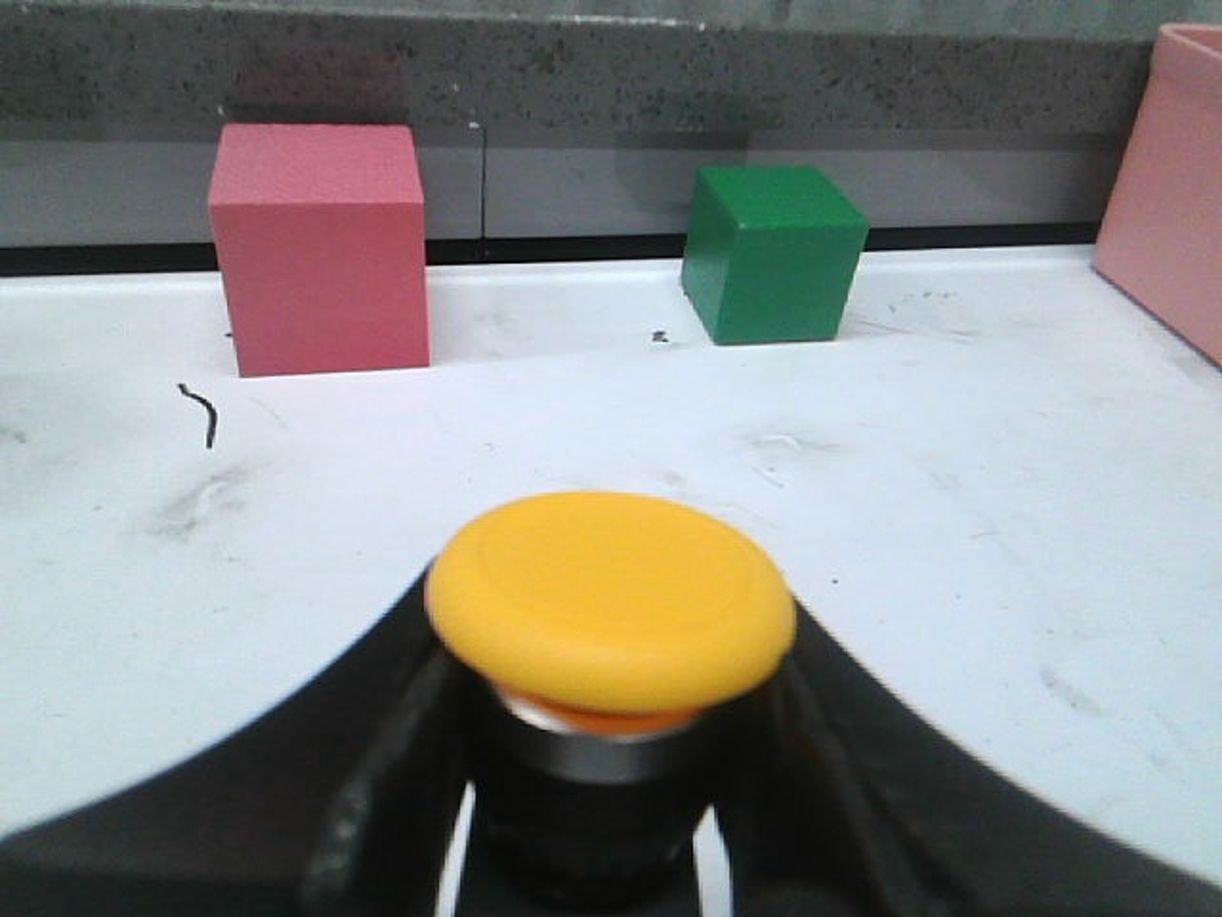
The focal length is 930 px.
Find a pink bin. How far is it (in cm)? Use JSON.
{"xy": [1159, 237], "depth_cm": 37.5}
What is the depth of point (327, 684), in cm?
8.6
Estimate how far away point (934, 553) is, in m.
0.265
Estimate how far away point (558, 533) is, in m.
0.110
